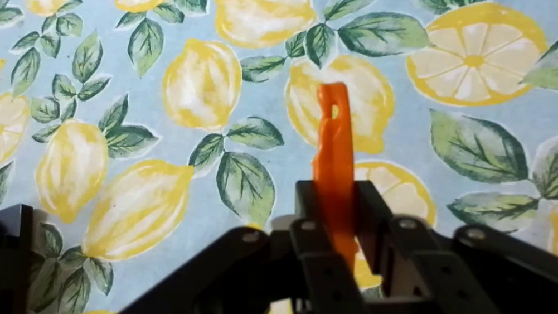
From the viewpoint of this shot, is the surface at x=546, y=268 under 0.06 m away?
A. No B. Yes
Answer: A
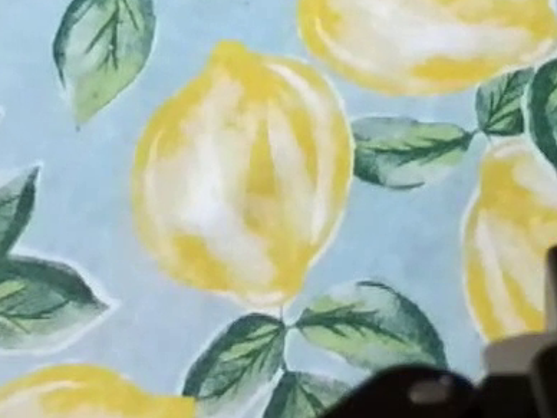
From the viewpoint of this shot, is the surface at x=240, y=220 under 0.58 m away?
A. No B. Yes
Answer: B
